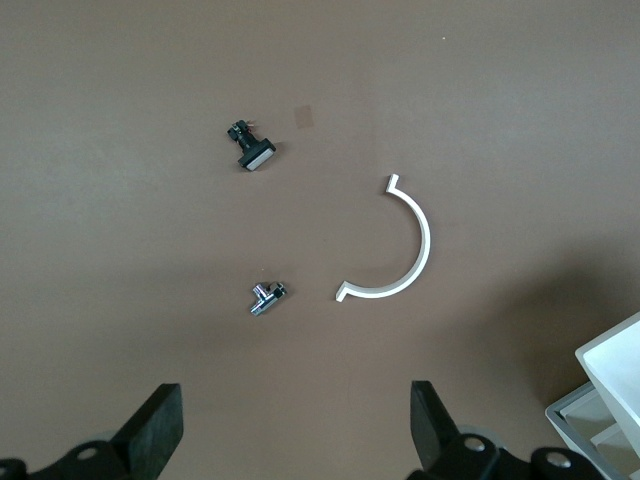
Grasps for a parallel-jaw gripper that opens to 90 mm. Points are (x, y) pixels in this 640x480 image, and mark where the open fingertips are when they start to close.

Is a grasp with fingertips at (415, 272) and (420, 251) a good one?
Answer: No

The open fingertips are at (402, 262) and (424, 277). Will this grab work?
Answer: Yes

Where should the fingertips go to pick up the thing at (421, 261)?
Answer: [[408, 257], [428, 266]]

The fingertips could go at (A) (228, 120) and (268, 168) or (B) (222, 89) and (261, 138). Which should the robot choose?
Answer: A

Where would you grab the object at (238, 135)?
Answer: [[233, 166], [272, 130]]

